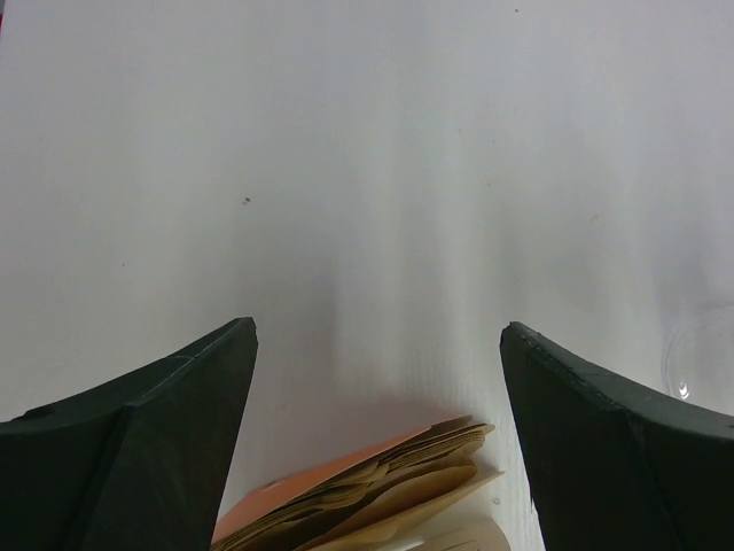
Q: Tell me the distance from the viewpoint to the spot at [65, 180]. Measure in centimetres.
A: 25.7
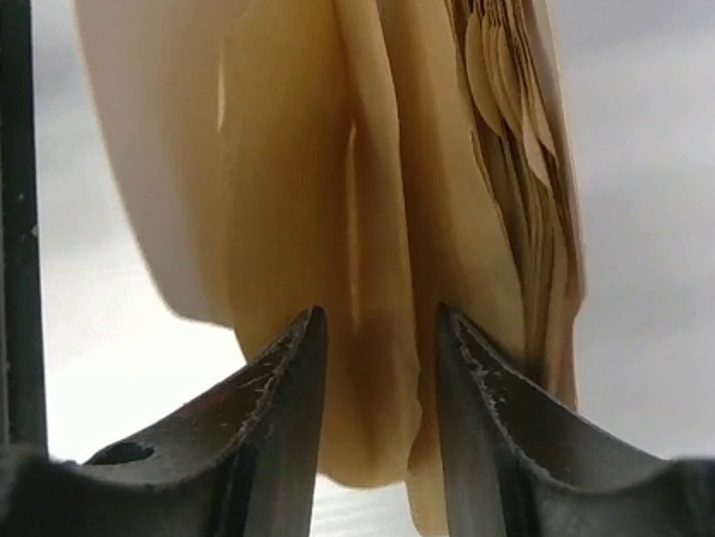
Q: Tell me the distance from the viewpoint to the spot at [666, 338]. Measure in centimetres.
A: 25.5
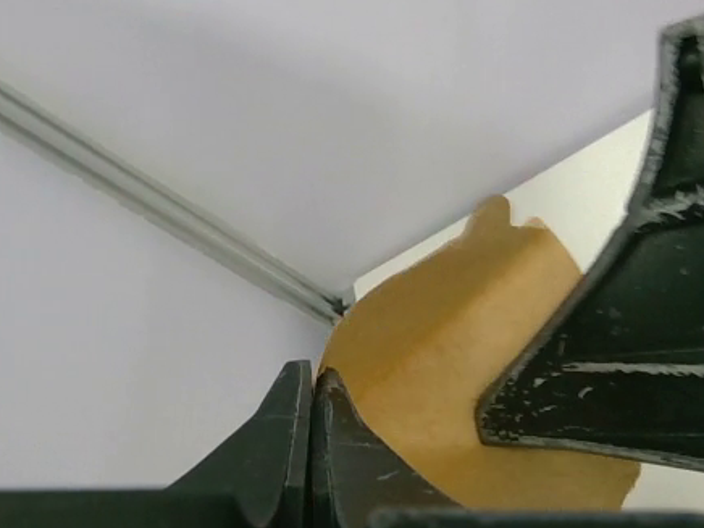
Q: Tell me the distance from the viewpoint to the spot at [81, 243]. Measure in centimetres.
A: 58.9
